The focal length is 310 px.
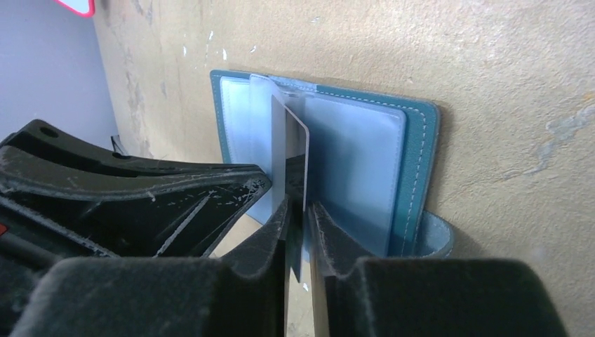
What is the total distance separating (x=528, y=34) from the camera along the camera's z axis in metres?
0.080

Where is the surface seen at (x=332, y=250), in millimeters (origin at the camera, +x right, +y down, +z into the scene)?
(8, 21, 84)

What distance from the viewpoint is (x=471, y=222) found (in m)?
0.104

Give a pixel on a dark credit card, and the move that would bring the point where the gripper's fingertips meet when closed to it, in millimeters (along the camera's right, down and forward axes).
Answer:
(299,151), offset (0, -26, -6)

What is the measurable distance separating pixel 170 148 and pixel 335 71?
0.281 m

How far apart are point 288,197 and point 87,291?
0.373ft

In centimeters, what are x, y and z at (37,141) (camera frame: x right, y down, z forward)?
(-12.4, -1.5, 14.0)

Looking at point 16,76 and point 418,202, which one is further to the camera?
point 16,76

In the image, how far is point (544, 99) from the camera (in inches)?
3.18

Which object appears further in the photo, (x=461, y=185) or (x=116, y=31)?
(x=116, y=31)

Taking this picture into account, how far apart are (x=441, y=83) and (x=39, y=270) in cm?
17.2

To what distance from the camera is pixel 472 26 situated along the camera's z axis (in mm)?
89

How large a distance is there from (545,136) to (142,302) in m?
0.100

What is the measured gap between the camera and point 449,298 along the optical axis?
0.102 ft

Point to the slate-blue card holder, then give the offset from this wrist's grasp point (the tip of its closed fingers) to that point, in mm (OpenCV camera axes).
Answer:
(419, 161), offset (43, -19, -42)

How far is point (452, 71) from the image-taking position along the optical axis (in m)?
0.097

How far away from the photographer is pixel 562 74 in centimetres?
7.7

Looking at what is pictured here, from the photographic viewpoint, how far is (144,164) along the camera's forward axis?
0.166 meters

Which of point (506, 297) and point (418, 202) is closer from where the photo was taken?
point (506, 297)
